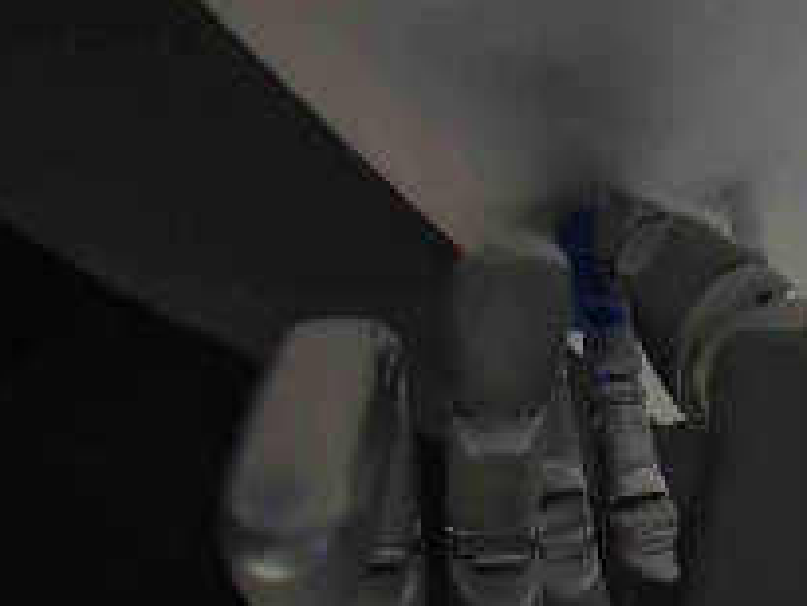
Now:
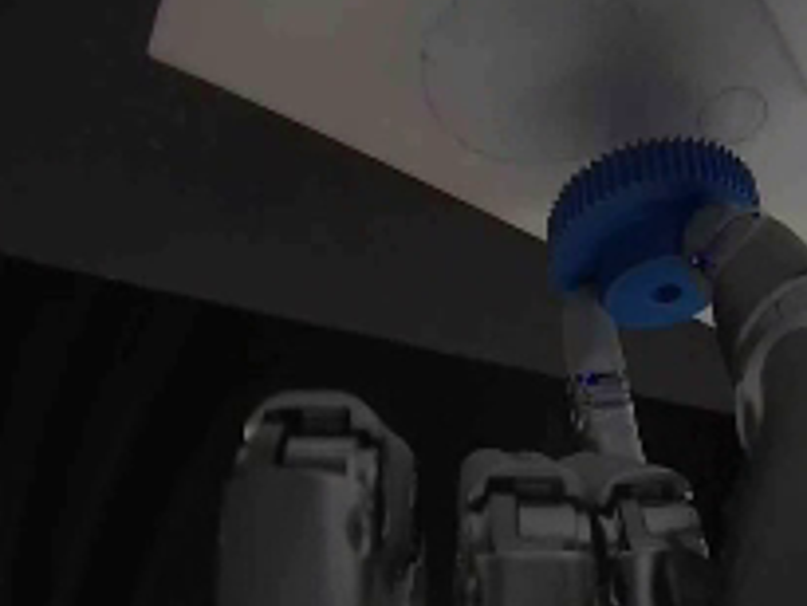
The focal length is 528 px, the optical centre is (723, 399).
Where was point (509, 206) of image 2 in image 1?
out of view
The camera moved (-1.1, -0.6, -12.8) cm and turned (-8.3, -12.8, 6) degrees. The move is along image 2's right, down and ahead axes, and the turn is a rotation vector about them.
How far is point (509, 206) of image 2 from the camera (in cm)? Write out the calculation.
Same point in image 1: out of view, so can't triangulate
Depth by eye ≈ 17.0 cm
